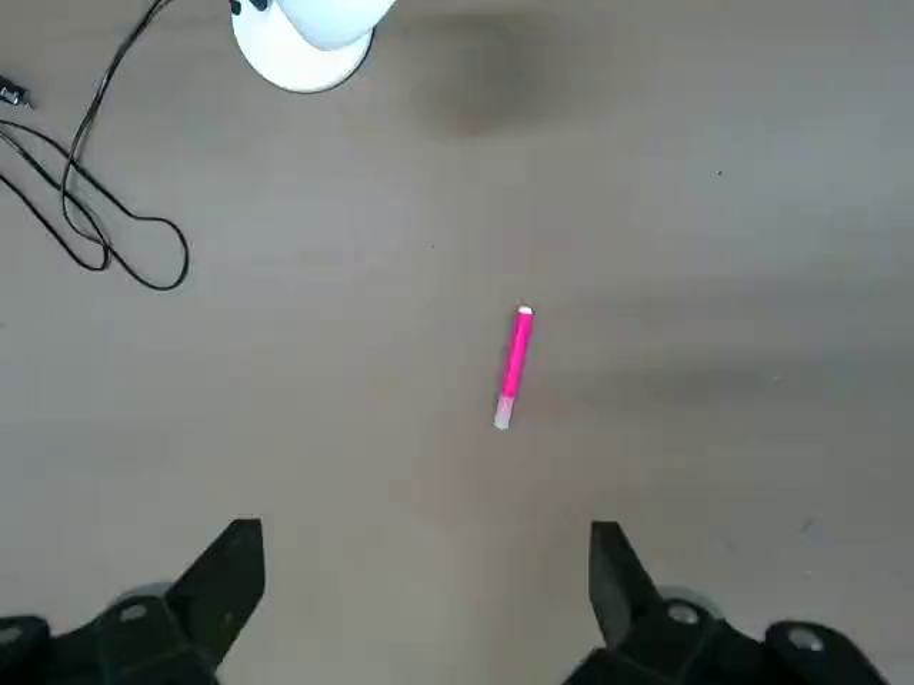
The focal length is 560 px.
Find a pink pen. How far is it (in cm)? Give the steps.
Pixel: (524, 314)
Endpoints: (501, 429), (527, 306)
Span in pixels = sqrt((527 - 501)^2 + (429 - 306)^2) = 126 px
Real span ≈ 13.5 cm
Distance = focal length * real span / span in pixels = 560 * 13.5 / 126 = 60.0 cm
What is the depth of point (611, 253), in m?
0.571
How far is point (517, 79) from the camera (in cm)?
54.8
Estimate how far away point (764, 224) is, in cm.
56.0
